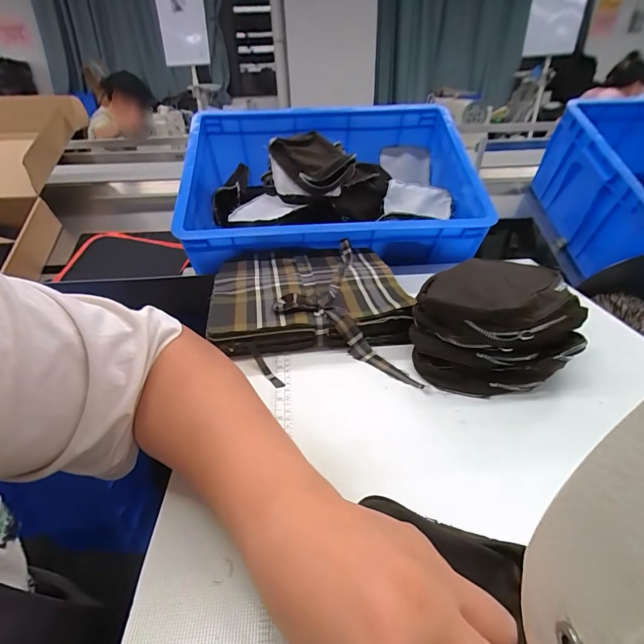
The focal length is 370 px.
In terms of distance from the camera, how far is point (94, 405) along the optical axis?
25.0cm

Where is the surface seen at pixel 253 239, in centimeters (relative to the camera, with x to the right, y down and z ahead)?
(-10.8, -13.0, 57.6)

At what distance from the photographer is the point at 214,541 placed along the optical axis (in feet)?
0.834

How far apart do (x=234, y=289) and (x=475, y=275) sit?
0.301 m

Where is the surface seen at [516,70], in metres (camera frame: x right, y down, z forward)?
(1.049, -1.359, 1.975)

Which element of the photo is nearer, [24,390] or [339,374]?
[24,390]

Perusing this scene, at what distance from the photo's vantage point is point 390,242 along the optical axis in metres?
0.608

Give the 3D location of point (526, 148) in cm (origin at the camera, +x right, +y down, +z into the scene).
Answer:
(57.2, -48.7, 102.5)

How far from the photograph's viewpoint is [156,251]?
2.683 ft

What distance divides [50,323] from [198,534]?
17.3 cm

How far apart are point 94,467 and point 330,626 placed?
23.0 centimetres

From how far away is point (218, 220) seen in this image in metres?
0.729

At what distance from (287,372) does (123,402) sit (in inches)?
6.92

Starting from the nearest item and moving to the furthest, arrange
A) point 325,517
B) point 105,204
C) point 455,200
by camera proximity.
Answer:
point 325,517
point 455,200
point 105,204

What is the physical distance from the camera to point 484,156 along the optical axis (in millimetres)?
1001

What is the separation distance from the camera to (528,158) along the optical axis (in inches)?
40.26

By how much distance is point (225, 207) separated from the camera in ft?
2.332

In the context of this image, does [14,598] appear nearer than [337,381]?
Yes

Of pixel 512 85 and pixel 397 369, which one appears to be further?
pixel 512 85

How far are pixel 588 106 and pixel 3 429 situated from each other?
112.3 cm

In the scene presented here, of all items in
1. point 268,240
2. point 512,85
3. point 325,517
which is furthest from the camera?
point 512,85

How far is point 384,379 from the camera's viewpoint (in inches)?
15.53

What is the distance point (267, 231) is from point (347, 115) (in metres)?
0.366
